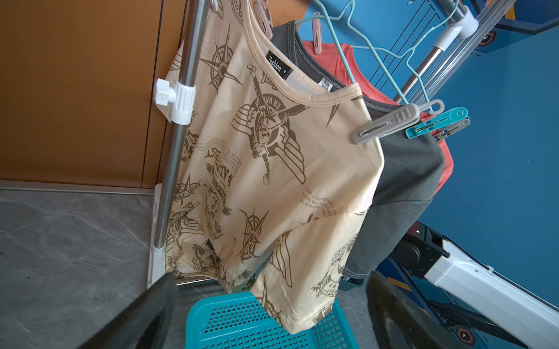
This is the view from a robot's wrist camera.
Q: From the jaws, how far left or right is the grey plastic clothespin @ (402, 118)? No need to be exact.
A: 0.11m to the right
Q: How far in front of the tool tip does the grey shirt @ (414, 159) sit along the approach axis, ignoring sideways offset? No need to be exact.
A: 0.20m
Q: Report the distance the grey plastic clothespin @ (402, 118) lies ahead of the fingertips along the gripper's heading. No need to be exact.
A: 0.10m
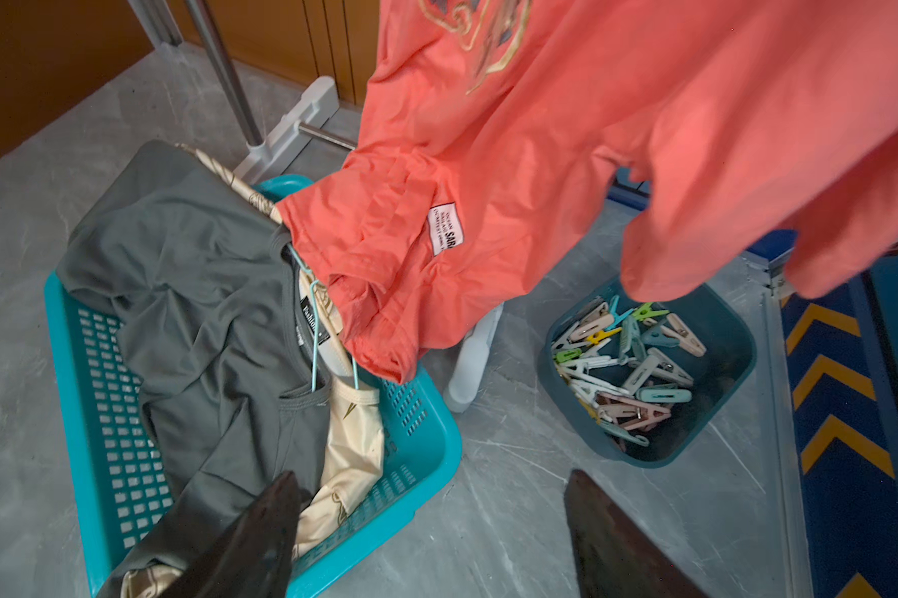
Q: From the jaws, how far left or right is the teal basket @ (123, 499)? No need to be exact.
A: 0.24m to the left
Q: How far in front of the tool tip does the teal basket @ (123, 499) sit along the approach axis, ignoring sideways offset? No need to be exact.
A: 0.11m
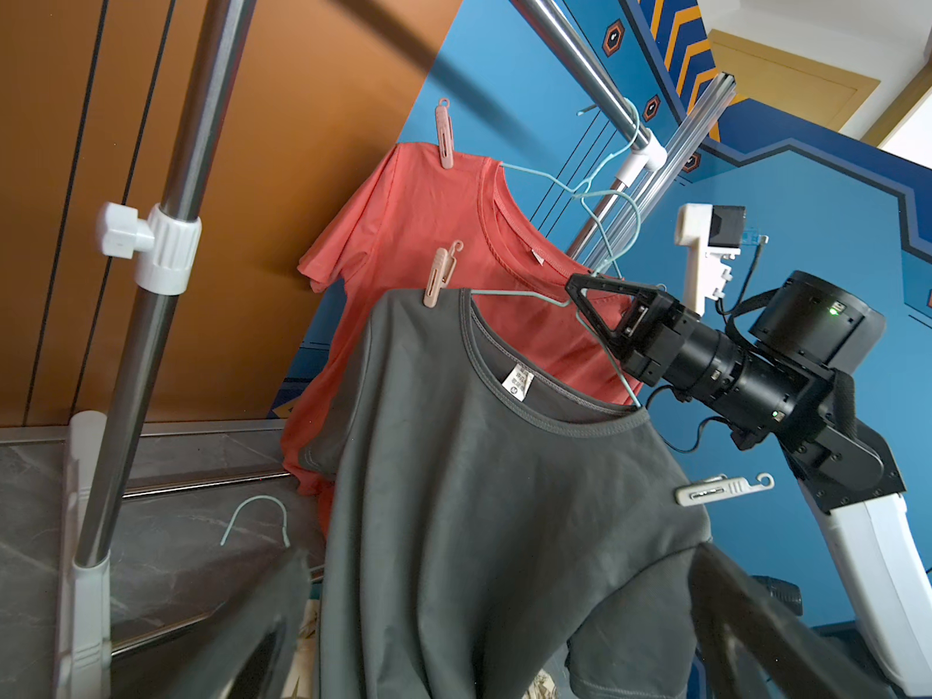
Q: From the jaws, how far left or right is the beige clothespin @ (447, 122)? No need to be exact.
A: 0.06m to the left
Q: How far in front of the tool tip does the beige clothespin @ (447, 122) sit along the approach axis, ignoring sideways offset? No need to be exact.
A: 0.42m
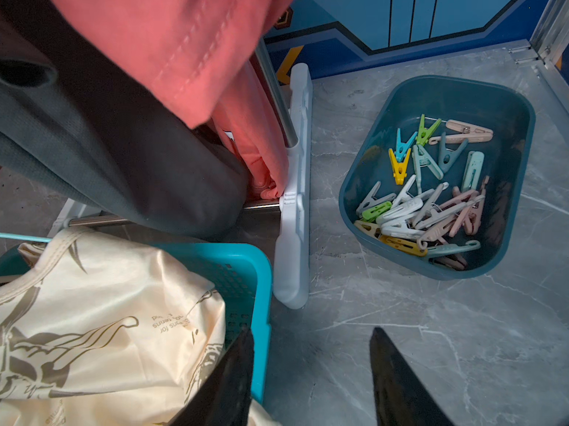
Q: From the jaws, how far left or right is the teal basket @ (234, 266)? No need to be exact.
A: 0.08m to the left
Q: How far in front of the tool tip does the white clothespin @ (368, 201) sit along the approach axis, ignoring sideways offset? No need to be exact.
A: 0.23m
